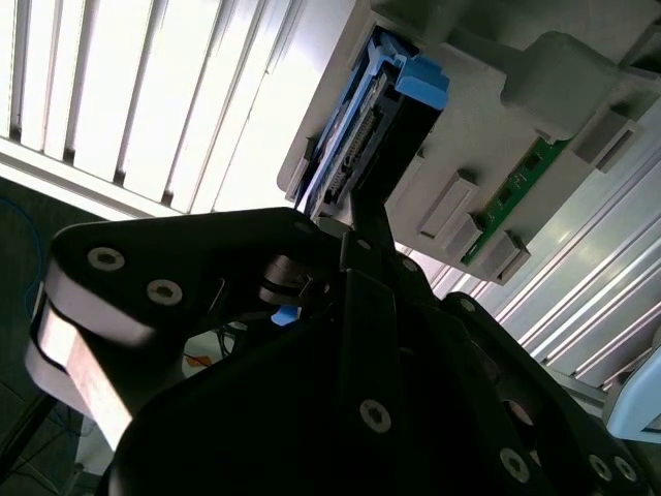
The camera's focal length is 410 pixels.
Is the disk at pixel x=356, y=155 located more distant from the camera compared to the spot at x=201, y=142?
no
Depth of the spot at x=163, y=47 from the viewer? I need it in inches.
The depth is 10.7 in.
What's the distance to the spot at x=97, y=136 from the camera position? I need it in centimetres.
Looks like 30.8 cm.
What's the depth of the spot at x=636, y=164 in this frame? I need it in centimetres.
The spot at x=636, y=164 sits about 30.0 cm away.
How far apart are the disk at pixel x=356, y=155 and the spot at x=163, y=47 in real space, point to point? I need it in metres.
Around 0.200 m.
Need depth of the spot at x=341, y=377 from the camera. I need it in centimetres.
About 6.9 cm from the camera.
